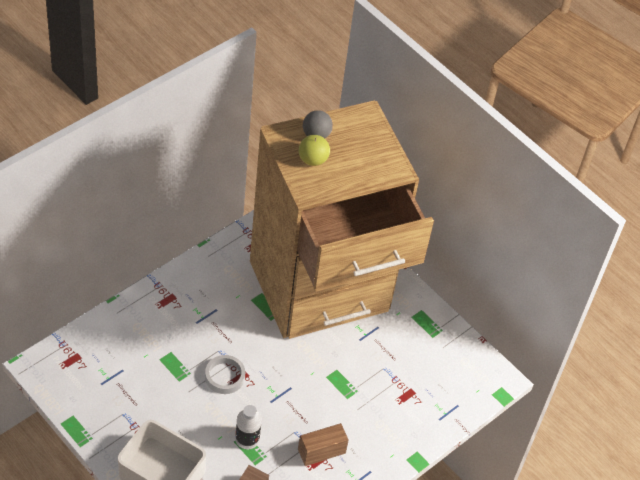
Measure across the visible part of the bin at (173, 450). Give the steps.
Real size ≈ 18.1 cm
Edges: (122, 450), (204, 450)
Apparent size = 204 − 122 = 82 px
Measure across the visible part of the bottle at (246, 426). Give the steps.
Real size ≈ 5.4 cm
Edges: (236, 426), (260, 427)
Apparent size = √((260 − 236)² + (427 − 426)²) = 24 px
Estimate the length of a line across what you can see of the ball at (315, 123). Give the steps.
Real size ≈ 6.6 cm
Edges: (303, 121), (332, 126)
Apparent size = √((332 − 303)² + (126 − 121)²) = 29 px
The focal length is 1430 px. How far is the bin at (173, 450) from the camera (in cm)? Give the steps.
Distance = focal length × real size ÷ apparent size = 1430 × 18.1 ÷ 82 = 315.6 cm
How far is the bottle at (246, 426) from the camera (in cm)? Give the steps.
Distance = focal length × real size ÷ apparent size = 1430 × 5.4 ÷ 24 = 321.8 cm
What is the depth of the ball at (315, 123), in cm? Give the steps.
Distance = focal length × real size ÷ apparent size = 1430 × 6.6 ÷ 29 = 325.4 cm
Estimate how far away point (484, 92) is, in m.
5.118
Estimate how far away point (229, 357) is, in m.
3.378
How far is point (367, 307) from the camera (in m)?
3.462
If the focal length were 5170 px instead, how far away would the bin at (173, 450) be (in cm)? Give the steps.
Distance = focal length × real size ÷ apparent size = 5170 × 18.1 ÷ 82 = 1141.2 cm
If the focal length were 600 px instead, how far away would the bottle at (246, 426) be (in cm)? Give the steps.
Distance = focal length × real size ÷ apparent size = 600 × 5.4 ÷ 24 = 135.0 cm
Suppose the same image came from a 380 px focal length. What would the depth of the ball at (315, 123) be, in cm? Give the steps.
Distance = focal length × real size ÷ apparent size = 380 × 6.6 ÷ 29 = 86.5 cm
